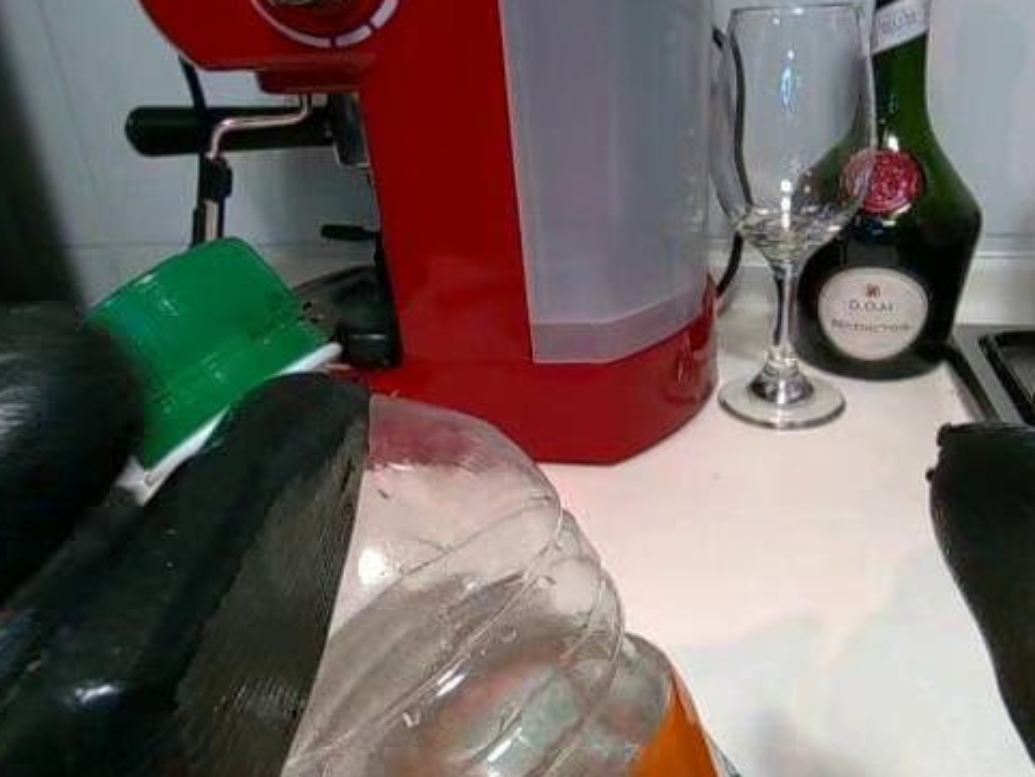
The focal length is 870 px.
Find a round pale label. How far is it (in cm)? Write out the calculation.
Position in the image: (875, 310)
Endpoints: (819, 314), (926, 314)
Size in the image = 926 - 819 = 107 px
True size ≈ 5.4 cm
Depth = focal length * true size / size in the image = 870 * 5.4 / 107 = 43.9 cm
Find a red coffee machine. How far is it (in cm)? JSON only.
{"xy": [507, 5], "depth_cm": 33.9}
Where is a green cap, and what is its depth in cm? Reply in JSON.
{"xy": [207, 325], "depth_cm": 9.8}
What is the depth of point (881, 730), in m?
0.253
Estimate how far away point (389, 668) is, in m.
0.120
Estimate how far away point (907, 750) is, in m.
0.246
